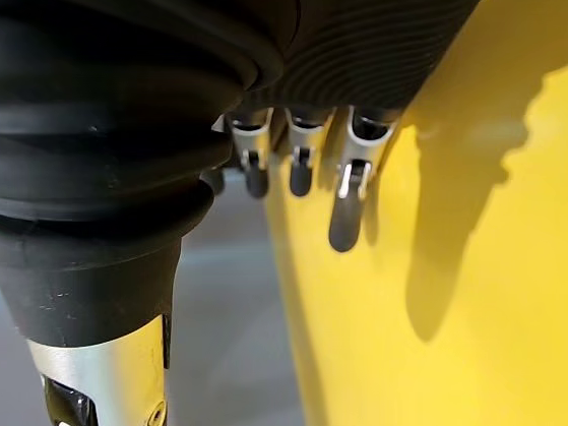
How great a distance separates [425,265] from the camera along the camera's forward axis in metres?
0.124

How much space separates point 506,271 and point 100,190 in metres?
0.102

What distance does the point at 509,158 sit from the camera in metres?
0.088

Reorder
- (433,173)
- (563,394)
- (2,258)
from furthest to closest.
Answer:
(433,173) → (563,394) → (2,258)

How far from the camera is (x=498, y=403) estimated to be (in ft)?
0.301

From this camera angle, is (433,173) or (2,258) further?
(433,173)

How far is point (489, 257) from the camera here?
9.4cm

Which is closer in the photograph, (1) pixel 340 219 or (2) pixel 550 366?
(2) pixel 550 366

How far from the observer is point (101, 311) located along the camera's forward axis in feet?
0.217

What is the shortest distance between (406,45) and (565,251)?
6.2 centimetres

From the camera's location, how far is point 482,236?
3.85 inches

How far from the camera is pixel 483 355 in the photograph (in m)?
0.095

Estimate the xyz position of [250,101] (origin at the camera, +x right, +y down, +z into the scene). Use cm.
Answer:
(-1.0, -3.5, 9.7)

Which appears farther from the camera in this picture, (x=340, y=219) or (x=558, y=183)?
(x=340, y=219)

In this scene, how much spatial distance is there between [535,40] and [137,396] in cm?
13.9

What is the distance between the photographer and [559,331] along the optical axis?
0.076m

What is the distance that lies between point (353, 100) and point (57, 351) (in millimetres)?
110

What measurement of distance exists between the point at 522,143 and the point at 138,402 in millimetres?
125

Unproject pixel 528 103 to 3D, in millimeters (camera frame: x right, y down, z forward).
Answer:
(61, -27, 82)

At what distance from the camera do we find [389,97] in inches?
3.98

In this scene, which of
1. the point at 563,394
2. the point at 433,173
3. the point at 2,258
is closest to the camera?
the point at 2,258

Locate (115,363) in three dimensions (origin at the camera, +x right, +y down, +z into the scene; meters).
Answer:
(-0.043, 0.038, 0.074)

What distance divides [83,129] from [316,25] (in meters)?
0.052
